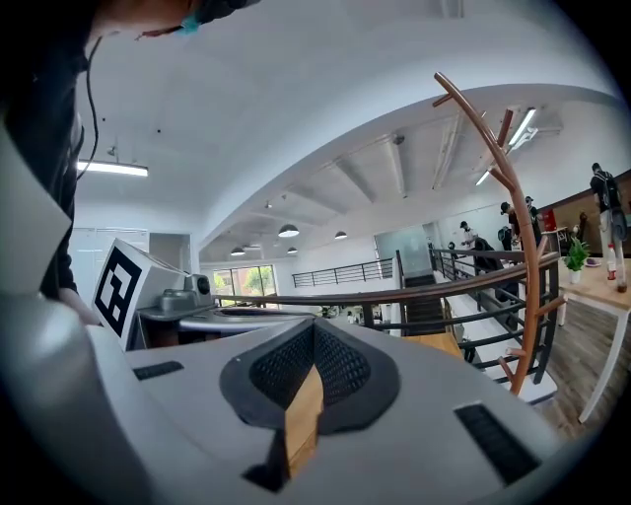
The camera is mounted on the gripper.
more distant: the spot at column 296, row 250 or the spot at column 416, row 233: spot at column 296, row 250
measured depth of the spot at column 312, row 303 (m): 1.16
the spot at column 361, row 238 z distance from camera (m): 5.83
more distant: the spot at column 215, row 249 or the spot at column 226, row 148: spot at column 215, row 249
